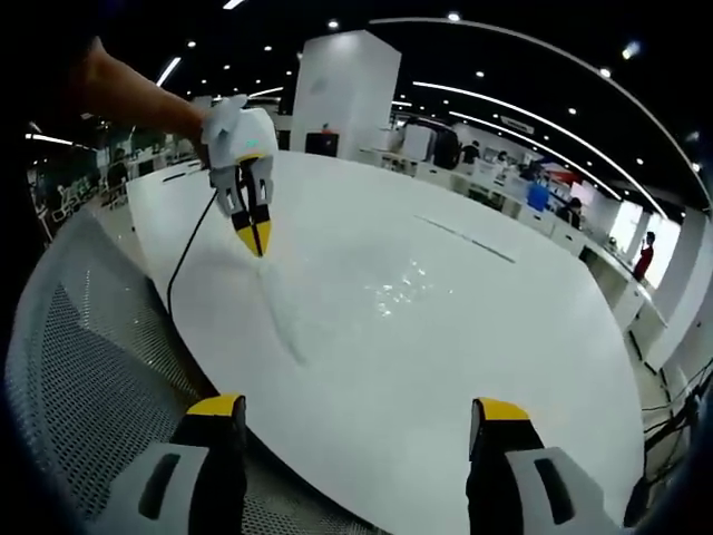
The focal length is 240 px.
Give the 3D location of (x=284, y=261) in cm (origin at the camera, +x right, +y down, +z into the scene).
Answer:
(-11.0, -3.4, 34.4)

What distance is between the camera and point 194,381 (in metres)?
0.176

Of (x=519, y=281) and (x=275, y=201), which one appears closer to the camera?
(x=519, y=281)

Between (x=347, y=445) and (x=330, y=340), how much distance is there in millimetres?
112

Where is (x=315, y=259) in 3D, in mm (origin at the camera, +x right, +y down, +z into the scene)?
(-64, -39, 361)

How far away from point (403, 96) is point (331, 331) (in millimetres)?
5942

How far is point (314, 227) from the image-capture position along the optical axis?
45.3 centimetres

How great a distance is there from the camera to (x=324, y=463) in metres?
0.139

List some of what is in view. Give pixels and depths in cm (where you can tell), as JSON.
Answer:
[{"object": "black cable", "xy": [181, 262]}, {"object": "mesh chair", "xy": [78, 378]}, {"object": "bag", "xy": [368, 301], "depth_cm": 30.0}]

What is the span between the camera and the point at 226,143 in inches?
6.77

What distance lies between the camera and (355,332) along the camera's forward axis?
0.255m

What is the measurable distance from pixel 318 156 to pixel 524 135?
5350 mm

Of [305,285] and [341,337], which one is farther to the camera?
[305,285]

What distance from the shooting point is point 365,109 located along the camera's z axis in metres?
2.369

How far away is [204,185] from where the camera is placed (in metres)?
0.654

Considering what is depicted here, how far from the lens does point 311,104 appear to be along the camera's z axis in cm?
231.1

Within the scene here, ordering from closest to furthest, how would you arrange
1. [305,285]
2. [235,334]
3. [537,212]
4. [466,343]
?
[235,334], [466,343], [305,285], [537,212]

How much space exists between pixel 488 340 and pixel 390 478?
21.5 centimetres
